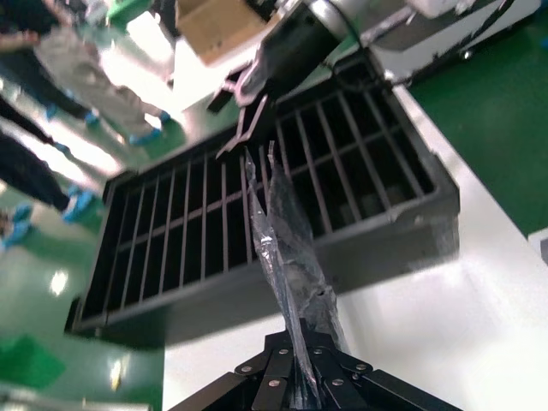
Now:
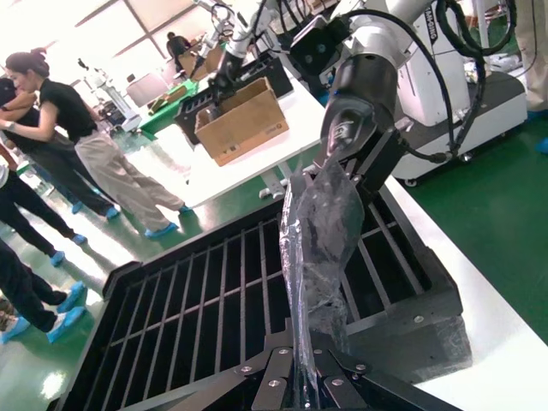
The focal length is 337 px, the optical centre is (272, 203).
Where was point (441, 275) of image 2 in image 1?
[443, 178]
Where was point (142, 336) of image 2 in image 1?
[149, 240]
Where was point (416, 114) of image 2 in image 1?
[419, 2]
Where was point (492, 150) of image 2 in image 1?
[495, 45]
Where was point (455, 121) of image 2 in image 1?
[460, 11]
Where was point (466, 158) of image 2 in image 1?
[466, 56]
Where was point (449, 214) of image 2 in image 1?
[442, 116]
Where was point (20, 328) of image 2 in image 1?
[20, 234]
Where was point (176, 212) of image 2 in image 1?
[158, 118]
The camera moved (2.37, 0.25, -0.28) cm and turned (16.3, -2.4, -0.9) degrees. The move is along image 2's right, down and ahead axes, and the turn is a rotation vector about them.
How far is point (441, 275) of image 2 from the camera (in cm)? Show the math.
Same point in image 1: (443, 178)
Lens distortion: small
With the camera's turn undone = (443, 178) rotated by (-16.3, 2.4, 0.9) degrees = (465, 279)
Shift in x = 465 - 441 = 24 px
Pixels from centre = 465 - 272 = 193 px
Depth = (focal length * move right - pixels from centre * move ahead) / shift = (337 * 2.37 - 193 * (-0.28)) / 24 = (798.69 - (-54.04)) / 24 = 852.73 / 24 = 35.5 cm
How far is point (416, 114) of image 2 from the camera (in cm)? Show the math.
Same point in image 1: (419, 2)
Lens distortion: small
With the camera's turn undone = (419, 2) rotated by (-16.3, 2.4, 0.9) degrees = (420, 116)
Shift in x = 420 - 416 = 4 px, too small to triangulate
Depth by eye: about 161.8 cm
